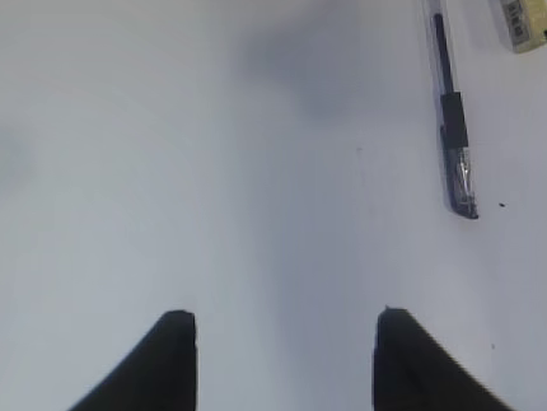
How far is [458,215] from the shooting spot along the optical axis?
338 millimetres

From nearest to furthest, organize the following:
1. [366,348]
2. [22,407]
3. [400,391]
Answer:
[400,391], [22,407], [366,348]

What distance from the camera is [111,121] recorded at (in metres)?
0.312

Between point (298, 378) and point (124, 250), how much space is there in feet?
0.361

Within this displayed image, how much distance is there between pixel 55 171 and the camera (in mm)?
307

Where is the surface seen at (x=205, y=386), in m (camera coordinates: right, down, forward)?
(-0.034, 0.090, 0.316)

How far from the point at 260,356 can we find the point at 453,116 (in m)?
0.161

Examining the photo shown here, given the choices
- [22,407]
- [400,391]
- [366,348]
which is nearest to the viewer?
[400,391]

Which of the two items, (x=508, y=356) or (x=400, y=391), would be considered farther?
(x=508, y=356)

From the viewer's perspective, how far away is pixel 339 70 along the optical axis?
1.081 feet

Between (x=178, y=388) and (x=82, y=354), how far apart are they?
8.87 inches

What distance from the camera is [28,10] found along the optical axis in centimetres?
30.7

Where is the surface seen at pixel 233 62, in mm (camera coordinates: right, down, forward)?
(-21, -74, 321)

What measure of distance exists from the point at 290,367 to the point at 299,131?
12.1cm

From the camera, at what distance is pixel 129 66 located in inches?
12.34

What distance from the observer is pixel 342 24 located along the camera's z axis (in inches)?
13.00

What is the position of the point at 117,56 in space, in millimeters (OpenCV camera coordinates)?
(-78, -75, 313)

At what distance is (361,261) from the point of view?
0.329 metres

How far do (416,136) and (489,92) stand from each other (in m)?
0.049

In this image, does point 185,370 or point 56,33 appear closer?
point 185,370

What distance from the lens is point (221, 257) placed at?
319 millimetres

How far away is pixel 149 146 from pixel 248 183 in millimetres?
53
